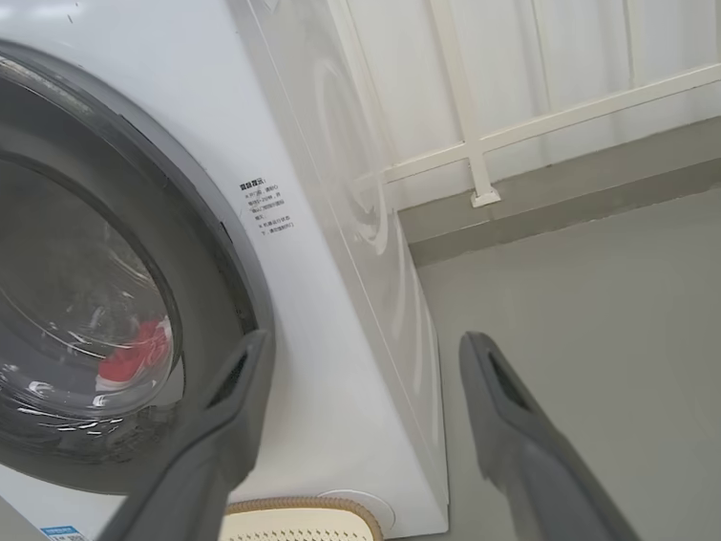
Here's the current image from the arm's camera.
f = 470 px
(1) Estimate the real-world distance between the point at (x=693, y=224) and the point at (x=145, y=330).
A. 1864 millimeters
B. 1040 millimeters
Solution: B
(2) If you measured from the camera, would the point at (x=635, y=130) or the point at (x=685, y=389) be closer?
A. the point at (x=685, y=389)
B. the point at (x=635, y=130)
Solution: A
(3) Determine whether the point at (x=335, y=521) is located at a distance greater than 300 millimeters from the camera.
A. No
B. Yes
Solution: B
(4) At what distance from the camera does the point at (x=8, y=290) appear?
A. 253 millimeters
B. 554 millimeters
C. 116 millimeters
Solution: B
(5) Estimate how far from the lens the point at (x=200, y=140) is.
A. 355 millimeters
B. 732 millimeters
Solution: A
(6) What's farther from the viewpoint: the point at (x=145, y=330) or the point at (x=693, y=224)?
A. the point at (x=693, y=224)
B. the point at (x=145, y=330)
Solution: A
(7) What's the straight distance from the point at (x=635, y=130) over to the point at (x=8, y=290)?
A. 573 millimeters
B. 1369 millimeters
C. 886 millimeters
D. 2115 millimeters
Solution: B
